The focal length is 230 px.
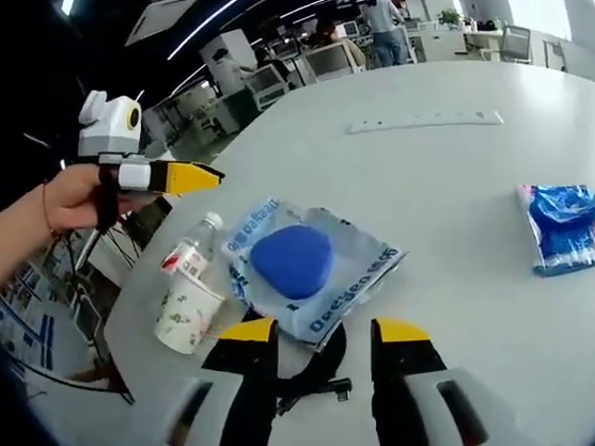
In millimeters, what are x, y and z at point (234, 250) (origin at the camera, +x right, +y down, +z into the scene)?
(-82, 35, 282)

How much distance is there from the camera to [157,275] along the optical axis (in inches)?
14.39

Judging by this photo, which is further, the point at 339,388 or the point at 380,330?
the point at 339,388

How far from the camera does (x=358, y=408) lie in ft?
0.392

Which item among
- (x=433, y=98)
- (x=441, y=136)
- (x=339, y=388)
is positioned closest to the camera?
(x=339, y=388)

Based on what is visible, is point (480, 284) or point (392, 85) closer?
point (480, 284)

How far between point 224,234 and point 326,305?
24.0 cm

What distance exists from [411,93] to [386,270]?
0.496 metres

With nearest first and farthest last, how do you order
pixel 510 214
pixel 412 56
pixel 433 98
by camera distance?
pixel 510 214 < pixel 433 98 < pixel 412 56

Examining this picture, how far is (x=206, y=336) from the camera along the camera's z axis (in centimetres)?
22.5

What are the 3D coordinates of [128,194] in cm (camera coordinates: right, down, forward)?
(-18.1, -2.8, 18.9)

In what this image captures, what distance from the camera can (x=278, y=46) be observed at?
2699 mm

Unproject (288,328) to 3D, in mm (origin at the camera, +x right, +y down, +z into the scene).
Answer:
(-8, 78, 154)

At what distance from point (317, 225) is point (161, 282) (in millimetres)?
305

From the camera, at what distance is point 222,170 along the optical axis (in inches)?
22.17

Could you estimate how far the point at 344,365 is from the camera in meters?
0.149

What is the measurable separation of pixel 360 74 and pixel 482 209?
83.9 centimetres

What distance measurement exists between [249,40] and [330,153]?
4912 mm

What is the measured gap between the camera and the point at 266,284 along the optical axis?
21.6cm

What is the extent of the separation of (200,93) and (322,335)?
5.213m

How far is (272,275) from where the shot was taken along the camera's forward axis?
213 millimetres

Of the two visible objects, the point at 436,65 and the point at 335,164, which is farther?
the point at 436,65

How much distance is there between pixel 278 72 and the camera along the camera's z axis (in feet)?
7.779
